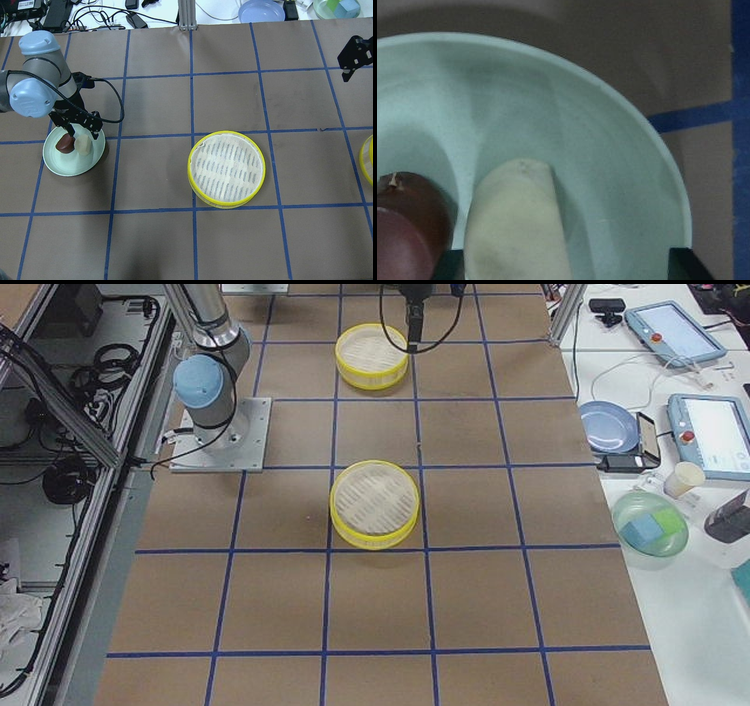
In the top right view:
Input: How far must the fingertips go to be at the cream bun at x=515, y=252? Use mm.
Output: It's 19 millimeters.
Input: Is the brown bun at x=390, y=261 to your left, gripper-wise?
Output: Yes.
